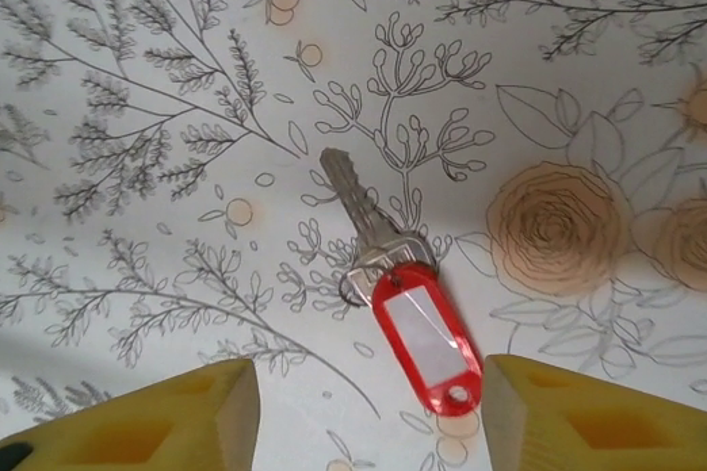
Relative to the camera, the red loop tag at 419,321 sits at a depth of 0.158 m.
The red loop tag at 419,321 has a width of 0.022 m.
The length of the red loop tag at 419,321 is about 0.049 m.
